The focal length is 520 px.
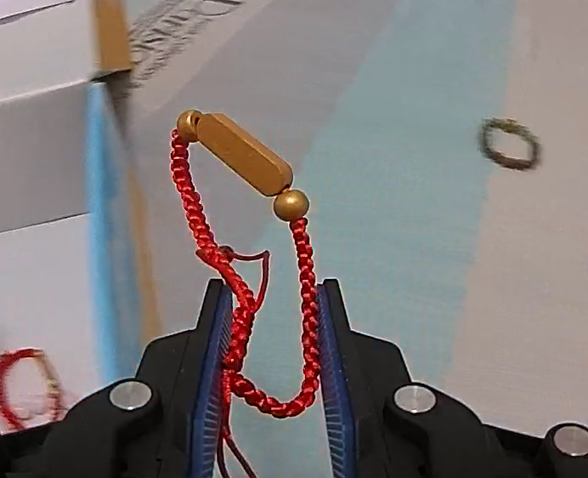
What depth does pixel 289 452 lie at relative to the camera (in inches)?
11.29

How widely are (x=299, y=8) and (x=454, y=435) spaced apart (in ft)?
1.944

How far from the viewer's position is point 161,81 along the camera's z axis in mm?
496

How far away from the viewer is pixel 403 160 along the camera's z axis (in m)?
0.420

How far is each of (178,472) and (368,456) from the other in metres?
0.027

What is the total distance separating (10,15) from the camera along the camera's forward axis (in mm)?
461

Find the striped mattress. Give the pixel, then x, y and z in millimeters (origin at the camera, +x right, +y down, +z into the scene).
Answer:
[435, 92], at (136, -137, 473)

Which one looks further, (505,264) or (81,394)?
(505,264)

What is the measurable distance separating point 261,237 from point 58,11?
0.339 metres

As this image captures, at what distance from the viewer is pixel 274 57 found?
0.514m

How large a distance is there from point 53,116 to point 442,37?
0.417m

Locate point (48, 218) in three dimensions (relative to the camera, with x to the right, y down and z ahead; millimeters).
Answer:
(-193, -12, 383)

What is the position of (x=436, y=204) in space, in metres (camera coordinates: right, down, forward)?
(0.108, -0.025, 0.389)

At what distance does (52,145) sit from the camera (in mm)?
331

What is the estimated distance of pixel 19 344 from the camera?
32.4 centimetres

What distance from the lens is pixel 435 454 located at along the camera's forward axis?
6.7 centimetres

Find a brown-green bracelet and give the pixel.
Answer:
(511, 143)

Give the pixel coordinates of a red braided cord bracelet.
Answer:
(244,245)

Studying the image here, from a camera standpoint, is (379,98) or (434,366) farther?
(379,98)

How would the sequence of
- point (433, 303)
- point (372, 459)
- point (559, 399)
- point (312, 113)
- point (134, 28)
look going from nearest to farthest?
point (372, 459)
point (559, 399)
point (433, 303)
point (312, 113)
point (134, 28)
